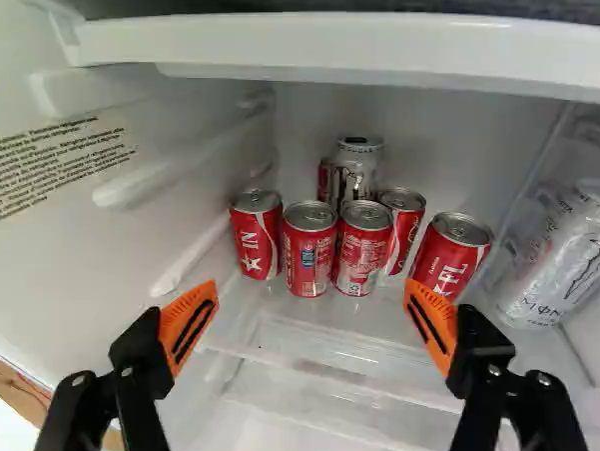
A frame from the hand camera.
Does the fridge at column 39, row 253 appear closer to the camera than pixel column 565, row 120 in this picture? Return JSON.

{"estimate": true}

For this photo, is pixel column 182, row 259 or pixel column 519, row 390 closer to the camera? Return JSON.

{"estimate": "pixel column 519, row 390"}

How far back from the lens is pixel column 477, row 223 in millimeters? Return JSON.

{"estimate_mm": 233}

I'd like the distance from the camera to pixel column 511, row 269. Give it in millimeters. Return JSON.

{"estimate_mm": 242}

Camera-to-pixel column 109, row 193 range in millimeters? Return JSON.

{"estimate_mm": 148}

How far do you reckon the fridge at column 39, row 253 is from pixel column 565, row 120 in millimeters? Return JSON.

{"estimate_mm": 504}

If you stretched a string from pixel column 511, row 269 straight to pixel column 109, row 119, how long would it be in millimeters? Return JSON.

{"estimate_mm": 369}

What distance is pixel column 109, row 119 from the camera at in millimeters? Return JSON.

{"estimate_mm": 143}

